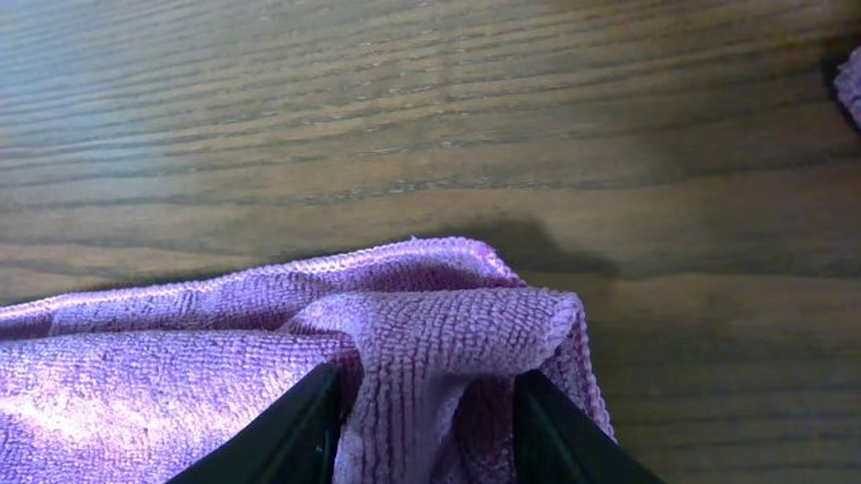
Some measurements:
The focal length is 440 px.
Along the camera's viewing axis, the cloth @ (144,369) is 4.5 inches out.
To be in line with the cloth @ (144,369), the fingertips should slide 2.9 inches to the left.
